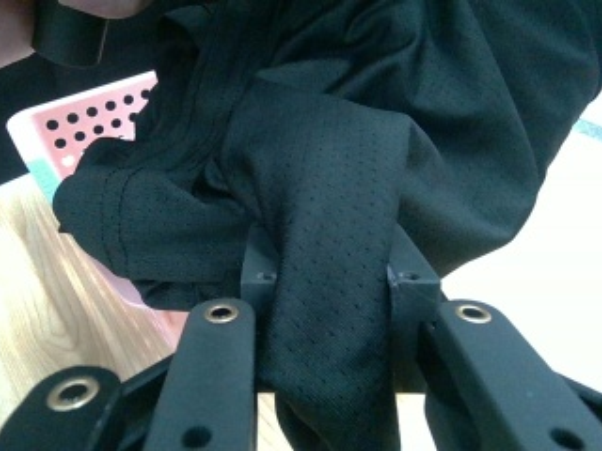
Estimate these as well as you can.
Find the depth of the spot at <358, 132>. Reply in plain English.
In this image, the depth of the spot at <358, 132> is roughly 8.6 centimeters.
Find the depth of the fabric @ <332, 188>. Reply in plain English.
The fabric @ <332, 188> is at a depth of 8.0 centimeters.
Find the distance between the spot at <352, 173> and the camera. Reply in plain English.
In this image, the depth of the spot at <352, 173> is roughly 8.1 centimeters.
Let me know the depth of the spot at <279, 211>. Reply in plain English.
Relative to the camera, the spot at <279, 211> sits at a depth of 8.2 centimeters.
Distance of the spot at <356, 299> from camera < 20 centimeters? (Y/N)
Y
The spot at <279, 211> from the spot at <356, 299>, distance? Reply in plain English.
A string stretched from the spot at <279, 211> to the spot at <356, 299> would measure 2.3 centimeters.
